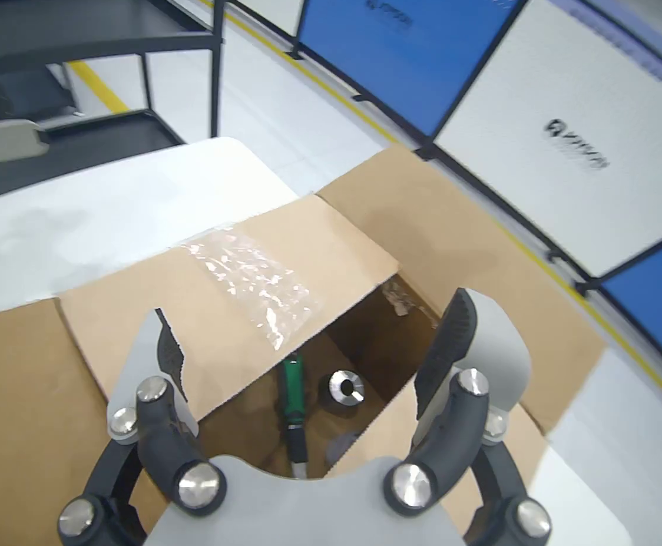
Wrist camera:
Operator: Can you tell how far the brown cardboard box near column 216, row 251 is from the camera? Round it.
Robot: The depth is 23 cm.
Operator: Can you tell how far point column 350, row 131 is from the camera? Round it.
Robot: The depth is 209 cm.
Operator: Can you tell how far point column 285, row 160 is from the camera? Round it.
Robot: The depth is 164 cm.
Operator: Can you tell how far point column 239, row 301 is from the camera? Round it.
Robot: The depth is 21 cm.
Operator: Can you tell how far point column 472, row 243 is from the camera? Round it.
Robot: The depth is 30 cm.
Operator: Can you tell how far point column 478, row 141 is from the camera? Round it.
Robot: The depth is 199 cm.
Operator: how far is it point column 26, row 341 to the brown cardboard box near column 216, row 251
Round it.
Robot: I get 13 cm.
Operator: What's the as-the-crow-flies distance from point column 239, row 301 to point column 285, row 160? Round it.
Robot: Just about 159 cm.
